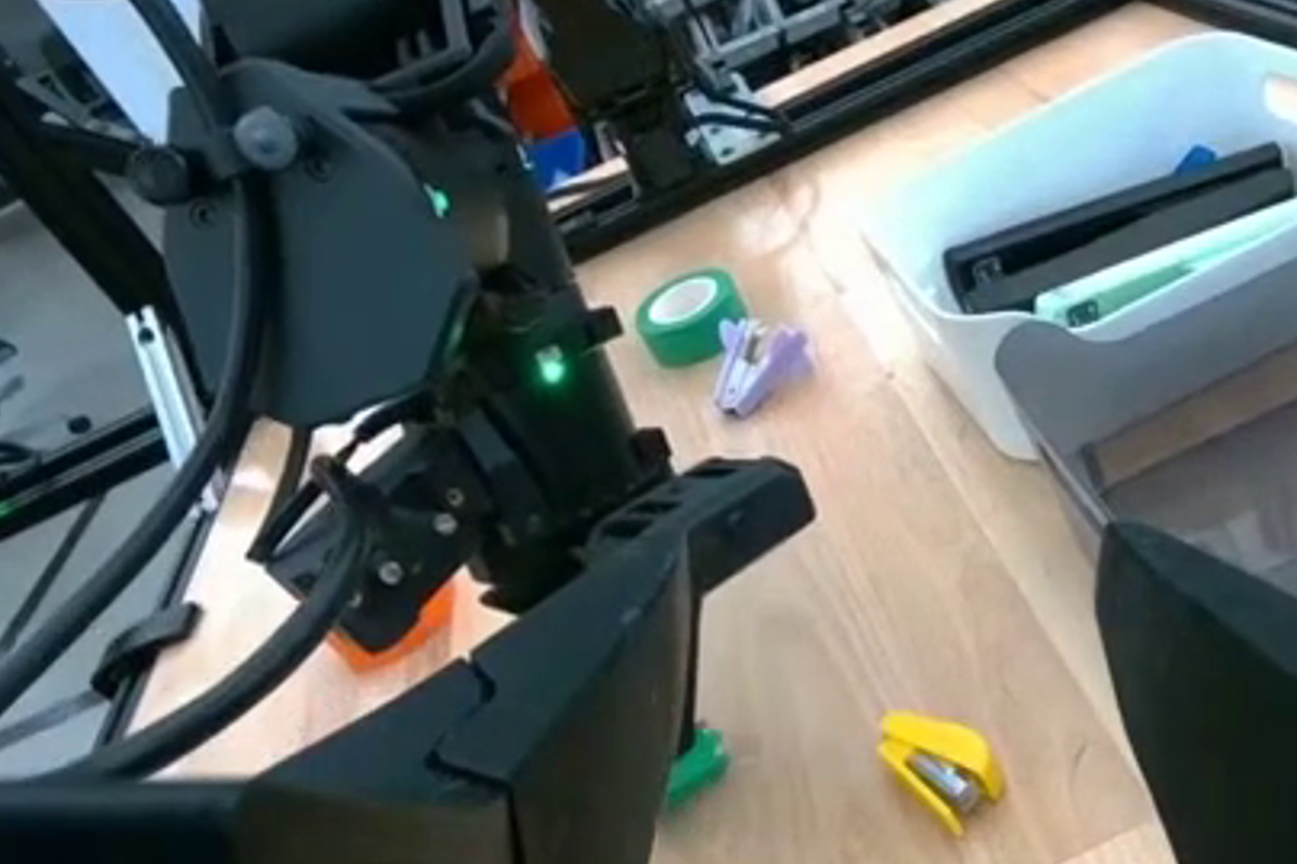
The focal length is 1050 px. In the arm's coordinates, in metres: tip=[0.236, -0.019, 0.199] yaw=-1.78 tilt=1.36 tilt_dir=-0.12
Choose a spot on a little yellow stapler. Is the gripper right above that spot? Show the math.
Little yellow stapler: pixel (939, 762)
Where the gripper would land: below the image
Gap right in the image ~ -0.041 m
Gap up in the image ~ 0.118 m
Image right, in the arm's axes = (cos(yaw), sin(yaw)) = (cos(-1.78), sin(-1.78)) = (-0.208, -0.978)
Image up, in the arm's axes = (-sin(yaw), cos(yaw)) = (0.978, -0.208)
Move = gap right * image right + gap up * image up = -0.041 * (-0.208, -0.978) + 0.118 * (0.978, -0.208) = (0.124, 0.016) m
Target = tip + move = (0.236, -0.019) + (0.124, 0.016) = (0.360, -0.003) m
Length of the move = sqrt(0.124**2 + 0.016**2) = 0.125 m
Lined up (within 0.02 m)? 0.125 >= 0.02, so no
